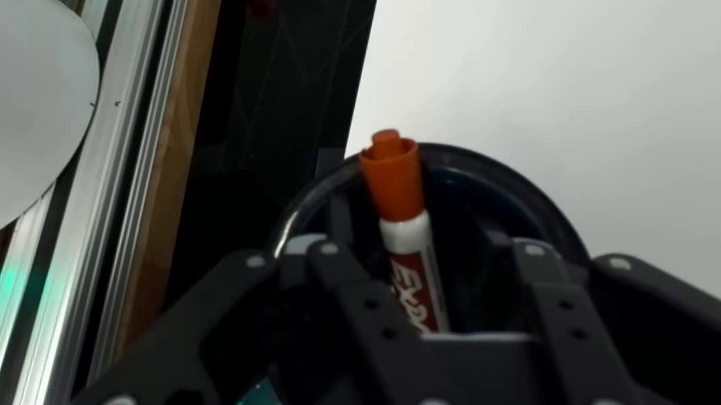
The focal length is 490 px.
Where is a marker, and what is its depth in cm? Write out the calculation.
Location: (392, 157)
Edge pixels: (381, 236), (430, 228)
Size in the image = sqrt((430 - 381)**2 + (236 - 228)**2) = 50 px
Actual size ~ 1.6 cm
Distance from the camera = focal length * actual size / size in the image = 490 * 1.6 / 50 = 15.7 cm
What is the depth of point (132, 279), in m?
0.228
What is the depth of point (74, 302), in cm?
19.6
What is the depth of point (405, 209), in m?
0.151
